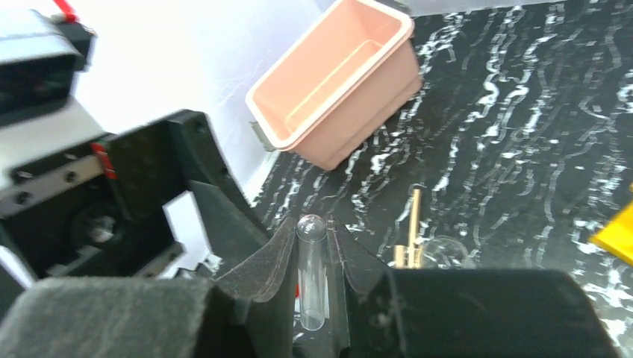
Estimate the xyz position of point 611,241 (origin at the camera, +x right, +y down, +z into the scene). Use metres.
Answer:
(0.321, 0.064, 0.349)

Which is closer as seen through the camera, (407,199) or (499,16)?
(407,199)

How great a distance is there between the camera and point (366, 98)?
53.8 centimetres

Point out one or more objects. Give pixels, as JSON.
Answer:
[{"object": "round-ended clear tube", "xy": [312, 280]}]

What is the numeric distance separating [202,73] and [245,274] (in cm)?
68.5

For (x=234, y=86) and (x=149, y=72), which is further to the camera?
(x=234, y=86)

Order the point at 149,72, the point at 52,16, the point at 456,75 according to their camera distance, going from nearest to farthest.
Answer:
the point at 52,16 < the point at 456,75 < the point at 149,72

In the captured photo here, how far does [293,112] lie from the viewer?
0.71 meters

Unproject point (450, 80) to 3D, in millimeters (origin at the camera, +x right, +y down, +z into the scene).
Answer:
(238, -182, 574)

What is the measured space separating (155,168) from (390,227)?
401mm

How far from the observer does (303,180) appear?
0.67 m

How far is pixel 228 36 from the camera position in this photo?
69.5cm

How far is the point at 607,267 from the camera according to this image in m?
0.35

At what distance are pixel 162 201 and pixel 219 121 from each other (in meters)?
0.58

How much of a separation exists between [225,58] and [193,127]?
58.3 cm

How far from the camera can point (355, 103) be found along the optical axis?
533 mm

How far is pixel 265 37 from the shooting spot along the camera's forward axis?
75.9cm

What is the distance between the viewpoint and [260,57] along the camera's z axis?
0.77m
